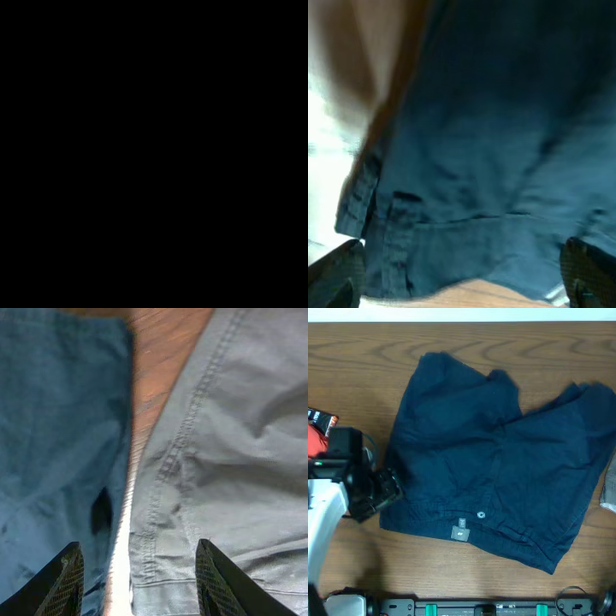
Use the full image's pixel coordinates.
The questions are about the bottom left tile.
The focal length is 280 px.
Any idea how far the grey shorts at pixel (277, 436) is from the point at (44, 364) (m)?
Looks like 0.200 meters.

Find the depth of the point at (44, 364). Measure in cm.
Approximately 21.4 centimeters.

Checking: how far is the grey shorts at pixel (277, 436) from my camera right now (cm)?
Its depth is about 23.9 centimeters.

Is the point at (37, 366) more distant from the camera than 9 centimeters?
yes

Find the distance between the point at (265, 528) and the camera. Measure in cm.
Approximately 25.2 centimeters.

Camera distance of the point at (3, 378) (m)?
Estimated at 0.218 meters.

